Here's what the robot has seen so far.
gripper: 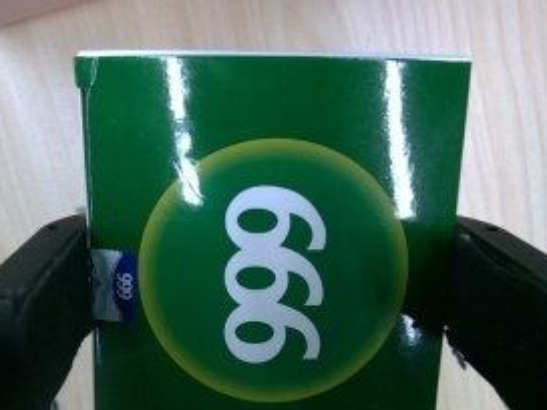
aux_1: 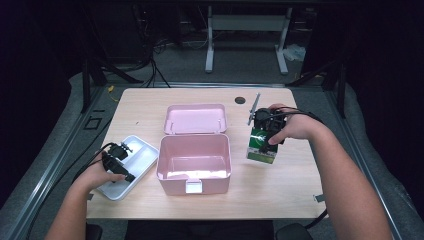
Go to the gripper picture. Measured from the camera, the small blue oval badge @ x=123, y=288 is 8.5 cm away.
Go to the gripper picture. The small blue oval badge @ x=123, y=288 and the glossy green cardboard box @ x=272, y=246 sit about 3.1 cm from each other.
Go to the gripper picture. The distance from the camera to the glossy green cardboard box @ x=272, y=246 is 8.5 cm.
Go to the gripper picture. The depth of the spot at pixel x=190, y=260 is 8.5 cm.
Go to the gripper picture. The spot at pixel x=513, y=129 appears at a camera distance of 26.6 cm.
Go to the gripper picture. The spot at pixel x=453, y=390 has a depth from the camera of 29.2 cm.
